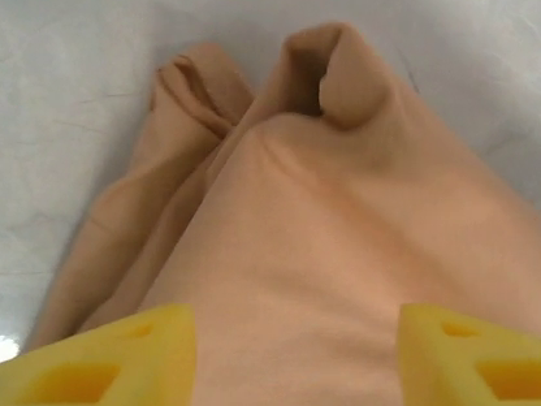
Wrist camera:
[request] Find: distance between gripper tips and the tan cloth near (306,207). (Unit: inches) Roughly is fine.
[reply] 2 in
